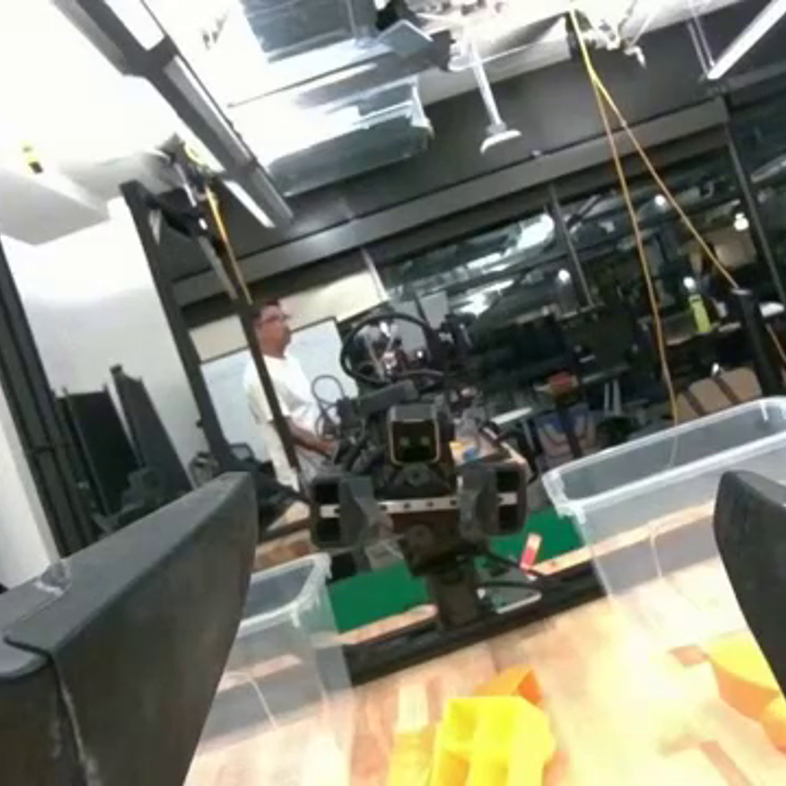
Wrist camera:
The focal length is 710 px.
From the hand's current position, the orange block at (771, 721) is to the right.
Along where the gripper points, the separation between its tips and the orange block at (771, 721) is 24.2cm.
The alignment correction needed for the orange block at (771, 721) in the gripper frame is 19.7cm right and 29.2cm down.
